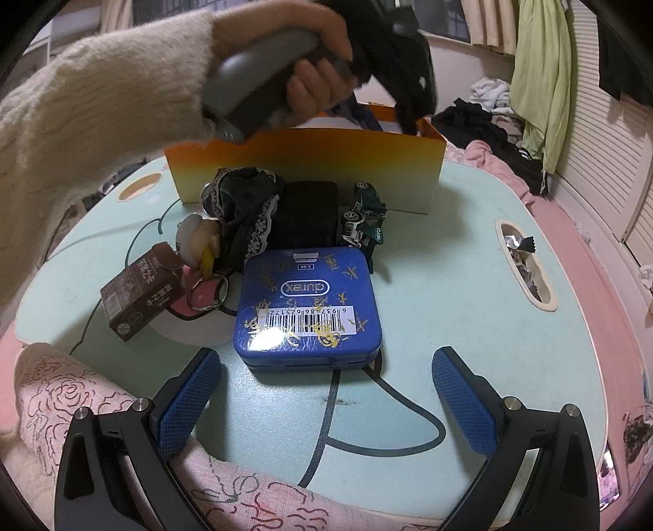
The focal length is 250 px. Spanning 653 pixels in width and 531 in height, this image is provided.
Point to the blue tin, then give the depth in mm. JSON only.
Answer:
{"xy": [310, 302], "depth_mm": 112}

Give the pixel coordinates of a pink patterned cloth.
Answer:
[58, 388]

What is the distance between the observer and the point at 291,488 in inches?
2.81

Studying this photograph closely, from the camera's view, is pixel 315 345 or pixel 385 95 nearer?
pixel 315 345

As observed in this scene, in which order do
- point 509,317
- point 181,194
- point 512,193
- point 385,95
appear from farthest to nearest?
1. point 385,95
2. point 512,193
3. point 181,194
4. point 509,317

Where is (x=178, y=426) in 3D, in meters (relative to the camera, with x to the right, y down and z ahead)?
(-0.050, 0.051, 0.064)

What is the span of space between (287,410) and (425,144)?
0.606 ft

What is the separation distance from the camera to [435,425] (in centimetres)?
9.0

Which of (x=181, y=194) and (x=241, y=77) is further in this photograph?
(x=181, y=194)

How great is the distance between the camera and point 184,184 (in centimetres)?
20.5

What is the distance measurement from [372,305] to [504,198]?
0.813 ft

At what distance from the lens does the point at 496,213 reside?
8.10 inches

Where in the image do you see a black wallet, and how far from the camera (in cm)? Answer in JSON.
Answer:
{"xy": [310, 217], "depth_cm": 14.6}

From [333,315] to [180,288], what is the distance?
0.325ft

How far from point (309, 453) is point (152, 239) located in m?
0.21

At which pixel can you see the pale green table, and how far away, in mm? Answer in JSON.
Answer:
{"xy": [469, 286], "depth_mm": 143}

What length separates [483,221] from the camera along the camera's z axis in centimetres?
19.4

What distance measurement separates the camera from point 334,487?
0.07 metres

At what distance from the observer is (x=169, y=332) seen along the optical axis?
0.12 metres

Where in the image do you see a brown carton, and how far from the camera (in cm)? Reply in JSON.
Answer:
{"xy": [139, 294], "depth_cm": 11.8}

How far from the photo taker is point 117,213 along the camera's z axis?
0.23 meters

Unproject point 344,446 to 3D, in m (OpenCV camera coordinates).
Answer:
(0.008, 0.070, 0.087)

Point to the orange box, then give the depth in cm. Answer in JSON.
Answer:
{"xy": [310, 163], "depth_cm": 17.7}
